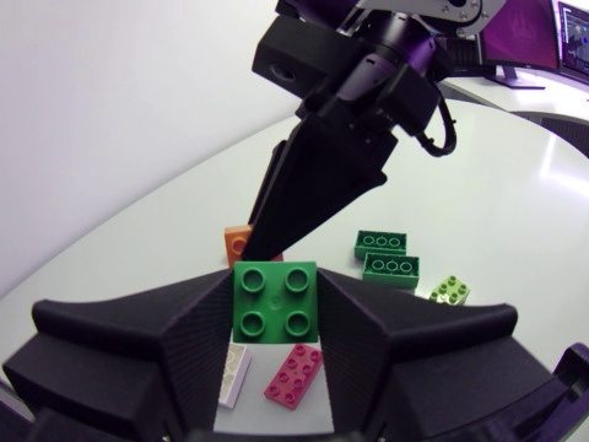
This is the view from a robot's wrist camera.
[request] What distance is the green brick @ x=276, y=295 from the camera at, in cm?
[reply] The depth is 10.5cm.
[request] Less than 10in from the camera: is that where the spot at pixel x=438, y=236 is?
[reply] No.
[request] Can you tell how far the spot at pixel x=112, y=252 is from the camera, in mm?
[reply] 426mm from the camera.
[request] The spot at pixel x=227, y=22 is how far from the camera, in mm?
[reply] 580mm.
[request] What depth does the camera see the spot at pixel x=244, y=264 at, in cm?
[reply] Close to 10.8cm.
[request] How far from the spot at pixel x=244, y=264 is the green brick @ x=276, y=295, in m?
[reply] They're about 0.018m apart.
